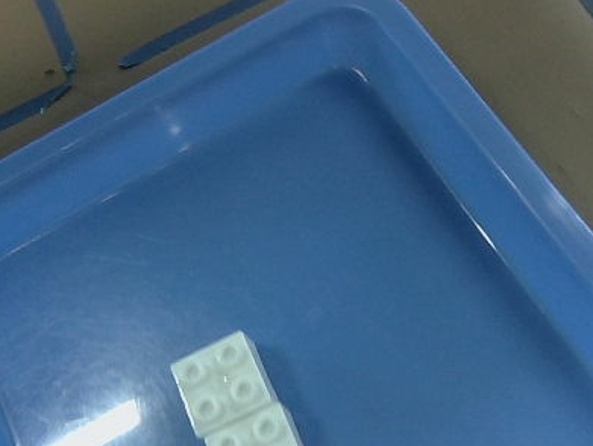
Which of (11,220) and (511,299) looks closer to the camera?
(511,299)

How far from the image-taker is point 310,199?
1.054 feet

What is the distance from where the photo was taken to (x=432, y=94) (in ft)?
0.985

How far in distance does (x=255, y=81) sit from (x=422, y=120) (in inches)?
3.20

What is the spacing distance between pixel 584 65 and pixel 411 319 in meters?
0.145

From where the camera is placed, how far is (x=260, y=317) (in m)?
0.302

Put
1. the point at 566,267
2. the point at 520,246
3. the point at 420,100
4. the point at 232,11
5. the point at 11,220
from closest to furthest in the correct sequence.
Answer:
the point at 566,267, the point at 520,246, the point at 420,100, the point at 11,220, the point at 232,11

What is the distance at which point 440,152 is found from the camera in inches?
12.19

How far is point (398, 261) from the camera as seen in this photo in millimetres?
300

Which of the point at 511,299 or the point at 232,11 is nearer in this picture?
the point at 511,299

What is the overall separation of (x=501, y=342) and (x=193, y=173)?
6.35 inches

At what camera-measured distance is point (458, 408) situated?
26.8 centimetres

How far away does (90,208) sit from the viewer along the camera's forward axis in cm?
34.2

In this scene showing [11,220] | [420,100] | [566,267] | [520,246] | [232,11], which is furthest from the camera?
[232,11]

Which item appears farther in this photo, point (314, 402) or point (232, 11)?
point (232, 11)

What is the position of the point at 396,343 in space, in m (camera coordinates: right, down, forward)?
(0.041, 0.049, 0.285)

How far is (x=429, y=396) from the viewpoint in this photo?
0.273 meters

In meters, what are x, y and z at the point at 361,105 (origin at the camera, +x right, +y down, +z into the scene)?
(0.031, -0.055, 0.338)

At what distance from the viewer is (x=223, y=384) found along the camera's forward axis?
0.271m

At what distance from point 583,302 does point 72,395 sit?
0.699ft

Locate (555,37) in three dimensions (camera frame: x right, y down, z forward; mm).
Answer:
(122, -87, 334)

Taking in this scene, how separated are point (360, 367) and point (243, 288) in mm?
63

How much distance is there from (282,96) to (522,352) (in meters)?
0.166
